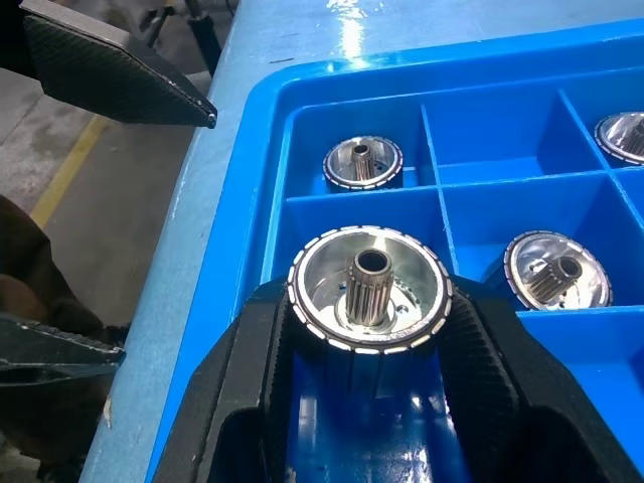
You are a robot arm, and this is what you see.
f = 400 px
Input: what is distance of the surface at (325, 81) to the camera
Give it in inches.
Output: 6.2 in
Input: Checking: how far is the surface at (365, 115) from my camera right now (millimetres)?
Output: 165 mm
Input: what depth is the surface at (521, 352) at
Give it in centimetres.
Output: 6.6 cm
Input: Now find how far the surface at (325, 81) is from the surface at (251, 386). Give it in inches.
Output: 5.1 in
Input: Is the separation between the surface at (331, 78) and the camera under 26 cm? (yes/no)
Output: yes
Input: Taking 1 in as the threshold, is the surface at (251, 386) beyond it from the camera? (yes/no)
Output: yes
